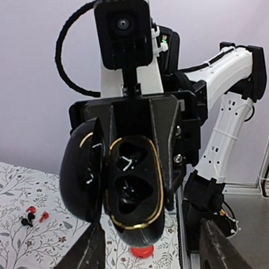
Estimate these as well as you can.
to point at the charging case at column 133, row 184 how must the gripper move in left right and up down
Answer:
8 millimeters left, 19 millimeters up.
